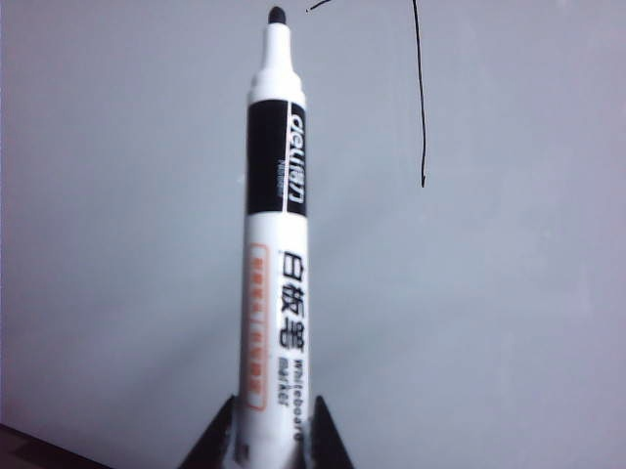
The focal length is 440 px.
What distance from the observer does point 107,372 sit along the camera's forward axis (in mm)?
623

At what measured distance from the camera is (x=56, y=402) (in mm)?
686

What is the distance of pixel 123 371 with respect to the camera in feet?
2.000

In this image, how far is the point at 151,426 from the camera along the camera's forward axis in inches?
24.20

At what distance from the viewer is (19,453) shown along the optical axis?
71.0cm

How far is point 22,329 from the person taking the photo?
2.213ft

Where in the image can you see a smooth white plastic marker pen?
(274, 253)

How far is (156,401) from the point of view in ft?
1.960

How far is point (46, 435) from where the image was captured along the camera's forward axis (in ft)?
2.377

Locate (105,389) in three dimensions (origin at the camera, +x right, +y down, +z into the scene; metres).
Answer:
(-0.302, 0.222, 0.633)
